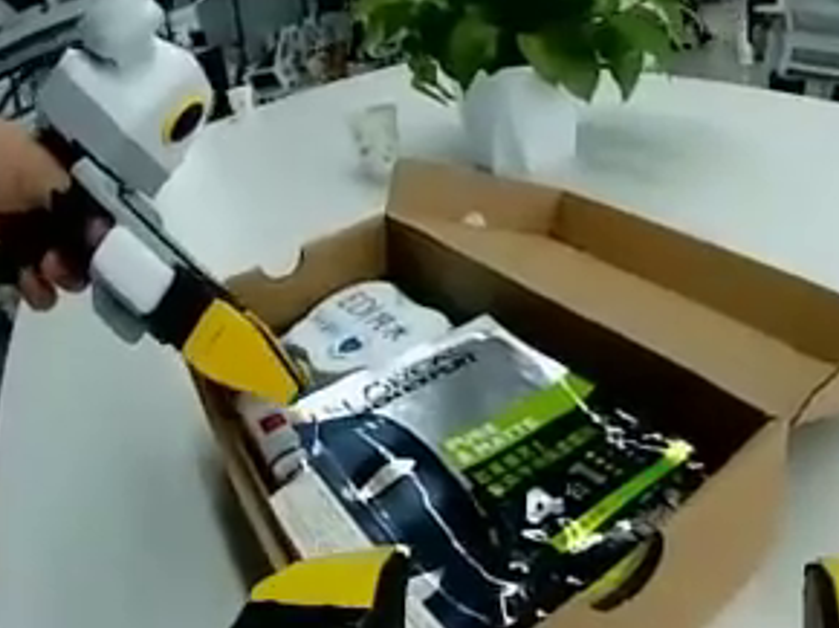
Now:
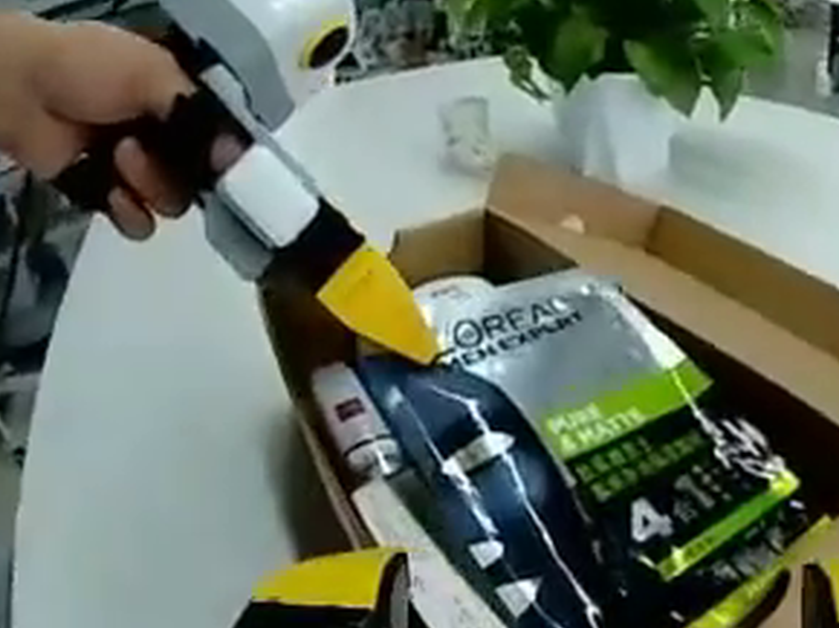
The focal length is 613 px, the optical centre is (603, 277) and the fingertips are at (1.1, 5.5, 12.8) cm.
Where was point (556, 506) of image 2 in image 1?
[456, 507]
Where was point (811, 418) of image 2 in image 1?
[693, 383]
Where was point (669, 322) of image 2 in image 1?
[565, 311]
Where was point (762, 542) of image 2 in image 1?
[658, 504]
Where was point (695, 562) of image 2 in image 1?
[590, 531]
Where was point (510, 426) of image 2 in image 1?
[412, 452]
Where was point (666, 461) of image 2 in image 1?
[559, 454]
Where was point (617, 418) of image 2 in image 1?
[512, 429]
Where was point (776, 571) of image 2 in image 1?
[665, 528]
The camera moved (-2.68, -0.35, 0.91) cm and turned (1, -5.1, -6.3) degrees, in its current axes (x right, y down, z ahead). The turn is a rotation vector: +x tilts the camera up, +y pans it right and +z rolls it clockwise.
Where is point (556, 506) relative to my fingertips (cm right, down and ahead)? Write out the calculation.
Same point in image 1: (456, 507)
Lens distortion: too large to triangulate
Depth by eye ≈ 18.6 cm
Right of the camera ≈ -1.5 cm
Down from the camera ≈ 7.3 cm
Offset = (right, down, depth) - fingertips = (-1.5, 7.3, 18.6) - (1.1, 5.5, 12.8) = (-2.6, 1.8, 5.8) cm
Between the fingers? no
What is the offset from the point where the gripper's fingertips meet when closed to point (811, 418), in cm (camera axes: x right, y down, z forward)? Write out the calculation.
Same point in image 1: (693, 383)
Lens distortion: too large to triangulate
Depth by eye ≈ 20.9 cm
Right of the camera ≈ 7.5 cm
Down from the camera ≈ 5.1 cm
Offset = (right, down, depth) - fingertips = (7.5, 5.1, 20.9) - (1.1, 5.5, 12.8) = (6.4, -0.4, 8.1) cm
Between the fingers? no
